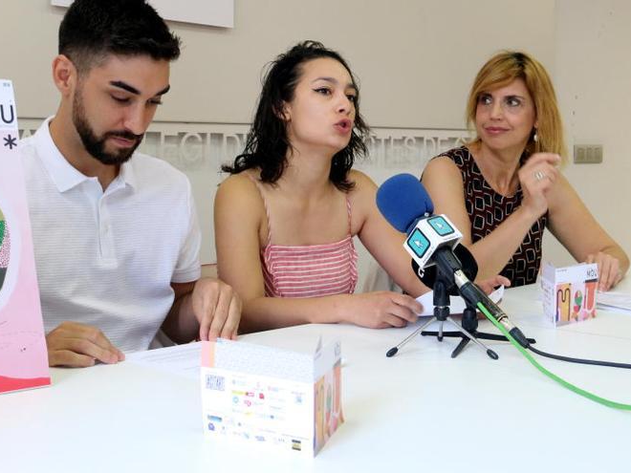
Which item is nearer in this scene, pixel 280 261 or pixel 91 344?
pixel 91 344

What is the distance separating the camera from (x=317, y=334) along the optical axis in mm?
1374

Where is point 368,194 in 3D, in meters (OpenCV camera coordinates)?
(0.15, -0.12, 2.03)

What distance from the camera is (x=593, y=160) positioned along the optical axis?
4235mm

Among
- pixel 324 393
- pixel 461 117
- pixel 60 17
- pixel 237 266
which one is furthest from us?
pixel 461 117

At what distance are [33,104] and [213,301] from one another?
1.27m

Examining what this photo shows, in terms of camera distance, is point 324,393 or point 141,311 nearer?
point 324,393

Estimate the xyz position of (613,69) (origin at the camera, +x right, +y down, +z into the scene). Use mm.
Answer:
(1698, -955, 4279)

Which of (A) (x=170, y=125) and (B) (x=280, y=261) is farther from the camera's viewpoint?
(A) (x=170, y=125)

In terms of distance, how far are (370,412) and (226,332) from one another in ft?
1.35

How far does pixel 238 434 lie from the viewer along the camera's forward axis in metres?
0.82

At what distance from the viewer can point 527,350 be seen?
123cm

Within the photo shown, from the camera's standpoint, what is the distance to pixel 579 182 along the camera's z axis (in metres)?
4.21

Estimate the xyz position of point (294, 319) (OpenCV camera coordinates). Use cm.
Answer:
(-4, 17, 155)

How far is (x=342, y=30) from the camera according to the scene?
9.94ft

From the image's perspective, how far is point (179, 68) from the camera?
2.55m

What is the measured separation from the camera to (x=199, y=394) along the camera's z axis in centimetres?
98

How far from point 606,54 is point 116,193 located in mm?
3537

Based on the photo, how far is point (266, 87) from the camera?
1.99 meters

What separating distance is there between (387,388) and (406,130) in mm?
2360

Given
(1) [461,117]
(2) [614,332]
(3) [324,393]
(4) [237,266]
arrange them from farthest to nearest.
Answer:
1. (1) [461,117]
2. (4) [237,266]
3. (2) [614,332]
4. (3) [324,393]

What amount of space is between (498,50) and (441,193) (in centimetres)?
177

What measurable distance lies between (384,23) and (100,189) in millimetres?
1999
